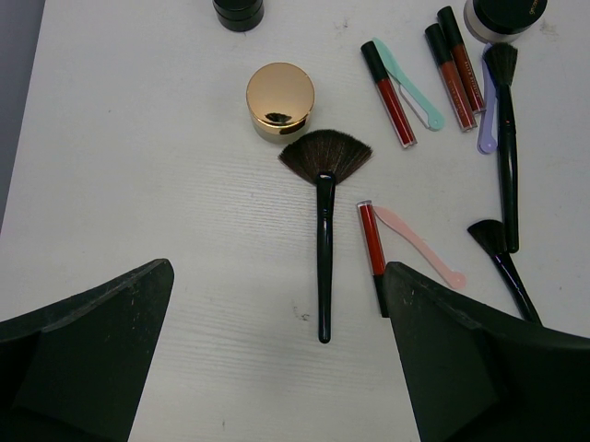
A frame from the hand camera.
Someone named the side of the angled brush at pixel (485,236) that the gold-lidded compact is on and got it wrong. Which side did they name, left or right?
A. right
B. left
A. right
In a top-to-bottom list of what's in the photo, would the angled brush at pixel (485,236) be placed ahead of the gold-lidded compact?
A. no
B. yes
A. no
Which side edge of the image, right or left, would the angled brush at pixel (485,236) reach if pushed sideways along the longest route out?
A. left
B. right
A. left
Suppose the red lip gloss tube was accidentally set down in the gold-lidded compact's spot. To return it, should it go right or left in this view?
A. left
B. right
B. right
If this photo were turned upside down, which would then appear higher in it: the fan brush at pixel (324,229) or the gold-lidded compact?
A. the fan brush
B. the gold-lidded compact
A. the fan brush
